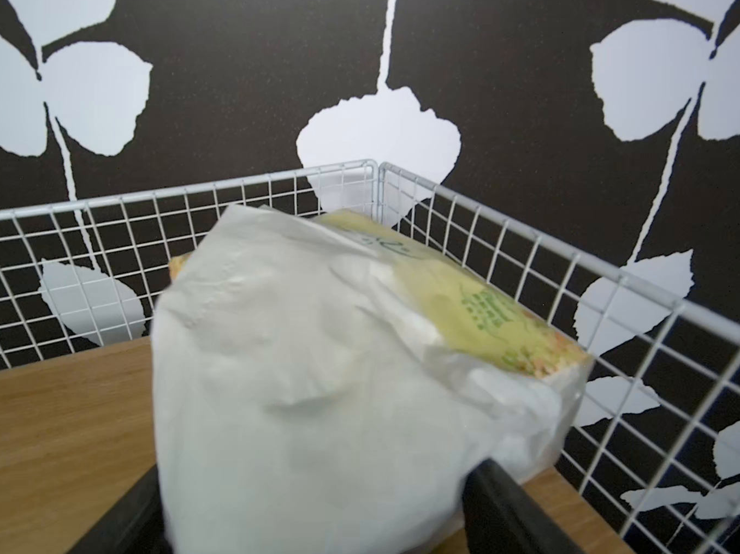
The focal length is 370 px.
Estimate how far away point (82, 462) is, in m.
0.133
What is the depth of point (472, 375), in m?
0.089
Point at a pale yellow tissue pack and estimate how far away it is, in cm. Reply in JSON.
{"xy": [312, 380], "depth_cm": 8.3}
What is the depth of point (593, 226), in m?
0.266
